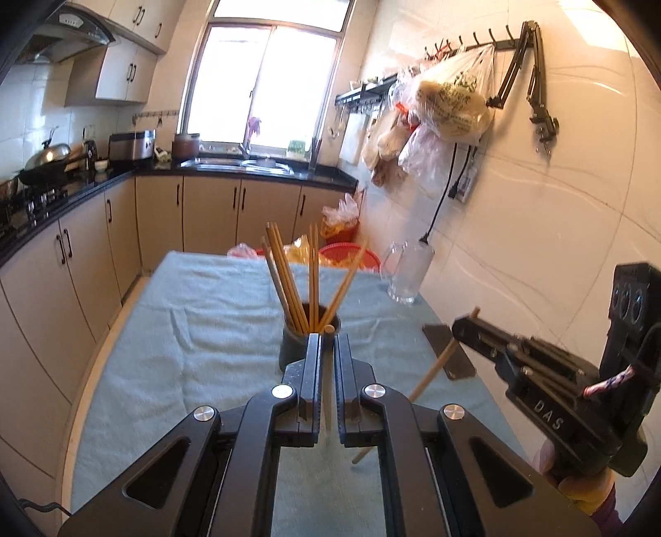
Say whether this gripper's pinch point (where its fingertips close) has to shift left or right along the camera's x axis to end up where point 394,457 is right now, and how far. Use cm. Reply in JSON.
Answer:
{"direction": "right", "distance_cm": 1.7}

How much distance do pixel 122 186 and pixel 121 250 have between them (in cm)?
38.4

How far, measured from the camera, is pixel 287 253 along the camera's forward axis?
1001 mm

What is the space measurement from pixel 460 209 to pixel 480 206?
0.274 ft

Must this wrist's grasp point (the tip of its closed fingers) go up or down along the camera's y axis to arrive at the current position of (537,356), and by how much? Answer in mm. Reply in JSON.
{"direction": "down", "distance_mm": 25}

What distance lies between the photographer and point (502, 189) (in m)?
0.53

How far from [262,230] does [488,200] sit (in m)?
1.31

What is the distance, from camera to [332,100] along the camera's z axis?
167.3 cm

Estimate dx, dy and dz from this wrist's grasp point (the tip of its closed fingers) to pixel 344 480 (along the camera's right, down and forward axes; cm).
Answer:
(2.0, 22.4, 11.2)

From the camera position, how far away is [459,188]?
0.69 m

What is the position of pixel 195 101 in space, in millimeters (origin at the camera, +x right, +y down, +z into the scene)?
(-1083, -1408, 1495)

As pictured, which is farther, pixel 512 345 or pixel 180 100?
pixel 180 100

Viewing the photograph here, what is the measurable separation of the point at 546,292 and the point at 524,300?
6.5 centimetres

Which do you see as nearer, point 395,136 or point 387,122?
point 395,136

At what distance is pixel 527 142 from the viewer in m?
0.43

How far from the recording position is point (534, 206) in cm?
43.9

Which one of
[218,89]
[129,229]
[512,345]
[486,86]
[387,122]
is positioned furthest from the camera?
[218,89]

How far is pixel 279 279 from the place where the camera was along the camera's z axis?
1.174ft

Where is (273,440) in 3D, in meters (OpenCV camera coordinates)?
(-0.017, 0.049, 0.063)

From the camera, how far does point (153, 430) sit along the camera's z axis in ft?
0.73

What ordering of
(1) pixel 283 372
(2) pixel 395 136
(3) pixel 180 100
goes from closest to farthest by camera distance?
(1) pixel 283 372, (2) pixel 395 136, (3) pixel 180 100

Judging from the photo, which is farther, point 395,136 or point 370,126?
point 370,126

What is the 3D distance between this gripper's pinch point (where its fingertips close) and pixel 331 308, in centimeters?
24.5

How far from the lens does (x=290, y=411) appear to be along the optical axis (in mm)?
74

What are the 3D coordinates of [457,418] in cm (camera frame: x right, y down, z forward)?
(3.9, 4.3, 6.1)

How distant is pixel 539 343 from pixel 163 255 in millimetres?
1887

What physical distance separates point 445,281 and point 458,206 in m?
0.24
